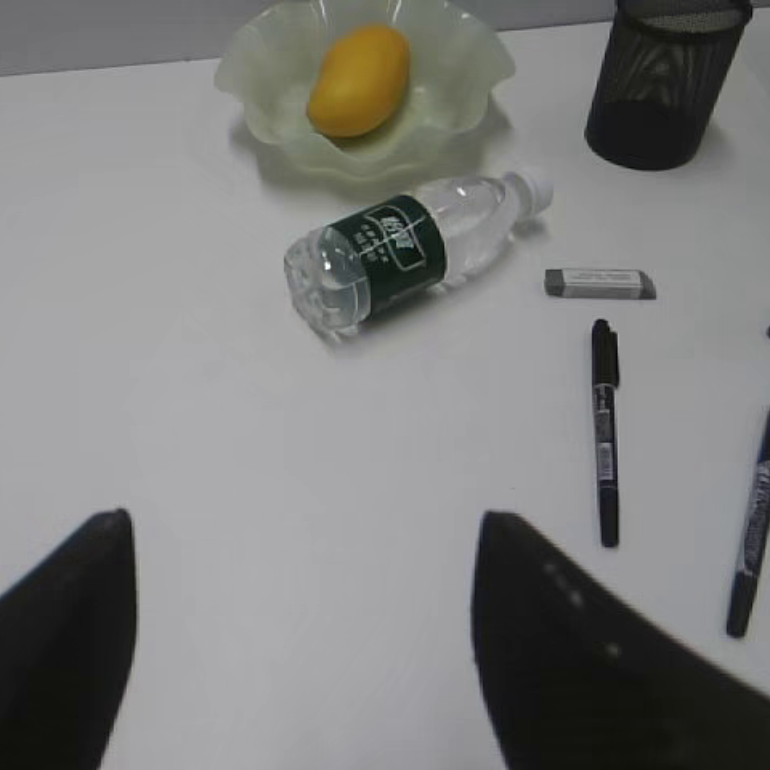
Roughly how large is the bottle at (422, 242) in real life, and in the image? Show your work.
Real size ≈ 18.2 cm
Edges: (292, 297), (552, 188)
Size in the image = sqrt((552 - 292)^2 + (297 - 188)^2) = 282 px
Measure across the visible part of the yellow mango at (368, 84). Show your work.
Real size ≈ 6.4 cm
Edges: (321, 67), (402, 97)
Size in the image = sqrt((402 - 321)^2 + (97 - 67)^2) = 86 px
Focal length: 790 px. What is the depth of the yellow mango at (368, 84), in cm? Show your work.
Distance from the camera = focal length * real size / size in the image = 790 * 6.4 / 86 = 58.8 cm
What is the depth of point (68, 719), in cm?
9.1
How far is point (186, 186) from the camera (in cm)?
56.9
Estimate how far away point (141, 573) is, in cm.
37.3
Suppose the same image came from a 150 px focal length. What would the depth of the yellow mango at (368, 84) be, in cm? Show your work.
Distance from the camera = focal length * real size / size in the image = 150 * 6.4 / 86 = 11.2 cm
